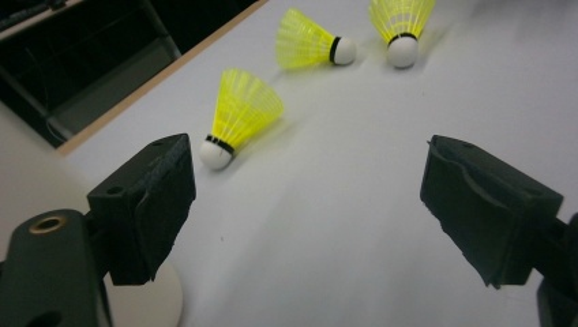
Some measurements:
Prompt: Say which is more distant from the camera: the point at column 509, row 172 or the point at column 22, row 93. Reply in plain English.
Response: I'd go with the point at column 22, row 93.

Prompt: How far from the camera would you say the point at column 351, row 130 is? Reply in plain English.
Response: The camera is 0.244 metres from the point at column 351, row 130.

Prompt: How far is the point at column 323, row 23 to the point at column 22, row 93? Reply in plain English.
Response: ~1.480 metres

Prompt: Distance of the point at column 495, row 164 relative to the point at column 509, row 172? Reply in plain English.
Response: approx 0.005 metres

